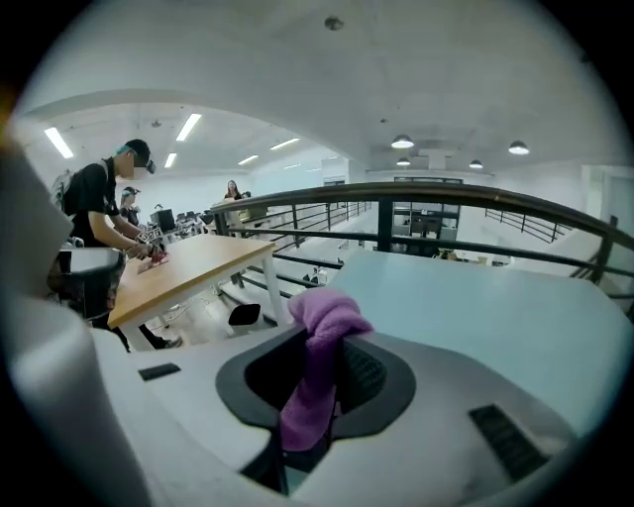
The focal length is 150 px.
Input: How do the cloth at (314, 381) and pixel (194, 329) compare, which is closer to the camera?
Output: cloth at (314, 381)
